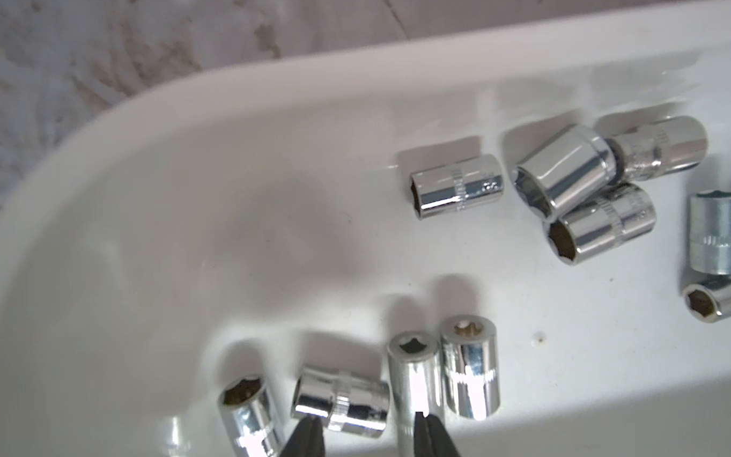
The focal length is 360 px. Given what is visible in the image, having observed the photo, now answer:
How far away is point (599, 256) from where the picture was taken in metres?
0.12

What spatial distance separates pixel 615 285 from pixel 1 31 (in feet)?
0.64

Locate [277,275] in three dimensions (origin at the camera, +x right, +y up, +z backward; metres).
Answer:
(-0.027, -0.014, -0.111)

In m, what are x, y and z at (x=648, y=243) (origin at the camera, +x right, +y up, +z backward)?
(0.094, -0.005, -0.118)

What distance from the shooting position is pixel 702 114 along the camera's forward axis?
109 mm

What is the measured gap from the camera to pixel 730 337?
12.8 centimetres

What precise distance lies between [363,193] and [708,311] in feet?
0.39

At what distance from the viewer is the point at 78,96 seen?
0.333 ft

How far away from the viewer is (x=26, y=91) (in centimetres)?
10.0

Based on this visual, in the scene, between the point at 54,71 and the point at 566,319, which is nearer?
the point at 54,71

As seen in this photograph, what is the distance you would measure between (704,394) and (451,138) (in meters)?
0.14

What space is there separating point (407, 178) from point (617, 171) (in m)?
0.06

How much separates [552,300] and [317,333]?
7.9 centimetres

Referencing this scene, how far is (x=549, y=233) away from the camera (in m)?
0.11

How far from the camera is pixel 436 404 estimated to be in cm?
12.1

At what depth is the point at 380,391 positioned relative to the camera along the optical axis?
119mm

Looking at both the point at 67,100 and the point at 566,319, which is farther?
the point at 566,319

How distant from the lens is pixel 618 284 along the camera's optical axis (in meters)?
0.12

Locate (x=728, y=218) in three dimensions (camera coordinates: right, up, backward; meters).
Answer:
(0.109, 0.003, -0.107)

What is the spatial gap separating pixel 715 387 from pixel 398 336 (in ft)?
0.40
